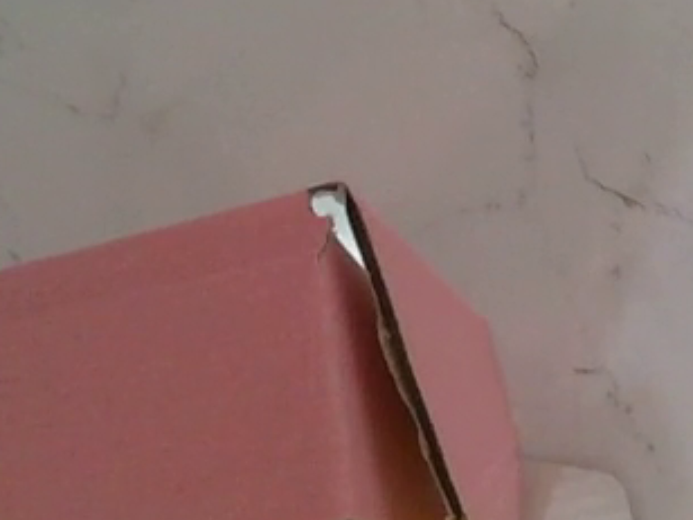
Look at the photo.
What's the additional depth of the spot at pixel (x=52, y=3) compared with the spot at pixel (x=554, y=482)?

4.7 centimetres

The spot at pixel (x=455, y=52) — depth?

20.5 centimetres

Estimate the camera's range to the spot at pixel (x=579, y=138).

19.6 centimetres

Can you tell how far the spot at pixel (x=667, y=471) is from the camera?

18.0 centimetres

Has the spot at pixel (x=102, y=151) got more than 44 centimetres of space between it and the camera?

Nope

